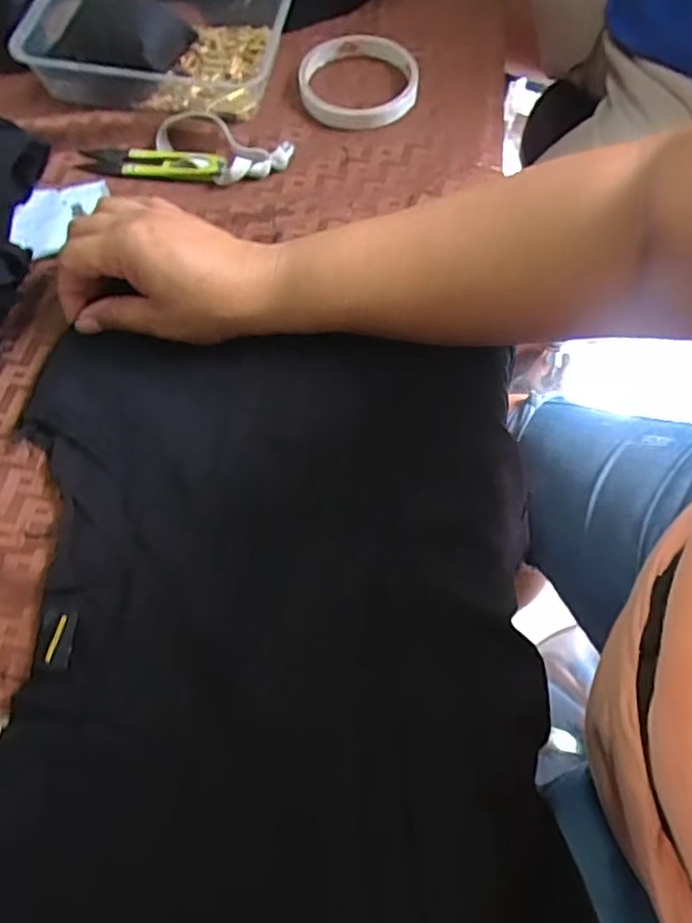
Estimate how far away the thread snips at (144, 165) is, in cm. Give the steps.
Edge pixels: (83, 160), (224, 170)
Actual size ~ 9.4 cm
Size in the image = sqrt((224 - 83)**2 + (170 - 160)**2) = 141 px
Focal length ~ 620 px
Depth = focal length * actual size / size in the image = 620 * 9.4 / 141 = 41.3 cm
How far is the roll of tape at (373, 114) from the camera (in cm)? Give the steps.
Edge pixels: (297, 82), (419, 82)
Actual size ~ 8.8 cm
Size in the image = 419 - 297 = 122 px
Depth = focal length * actual size / size in the image = 620 * 8.8 / 122 = 44.7 cm
